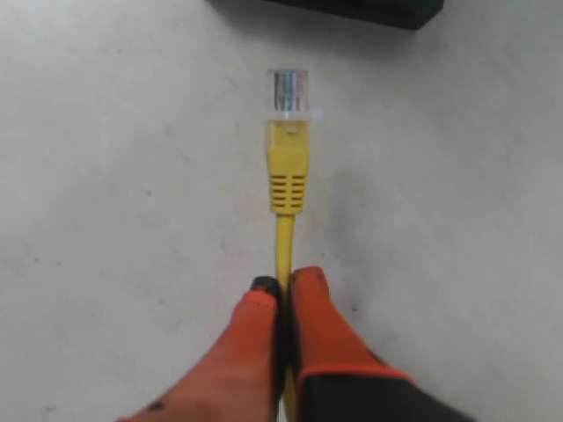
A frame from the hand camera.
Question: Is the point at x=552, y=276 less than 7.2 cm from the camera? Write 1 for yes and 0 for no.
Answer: 0

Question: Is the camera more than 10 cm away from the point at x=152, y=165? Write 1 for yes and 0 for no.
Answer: 1

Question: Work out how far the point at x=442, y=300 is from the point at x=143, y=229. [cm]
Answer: roughly 11.6 cm

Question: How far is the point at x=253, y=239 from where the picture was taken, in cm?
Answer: roughly 16.3 cm

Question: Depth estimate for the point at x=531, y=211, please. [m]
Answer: roughly 0.166 m

